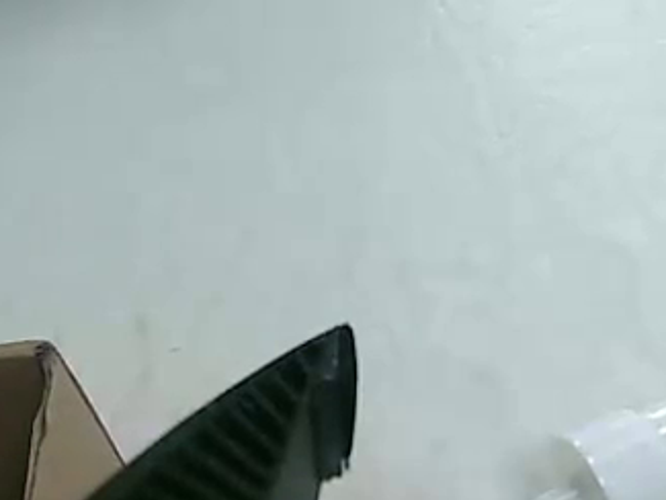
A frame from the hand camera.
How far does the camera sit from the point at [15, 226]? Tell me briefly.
Looks like 0.302 m.

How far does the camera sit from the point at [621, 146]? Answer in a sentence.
It's about 0.293 m away.

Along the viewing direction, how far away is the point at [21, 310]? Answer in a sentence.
It's roughly 0.278 m from the lens.

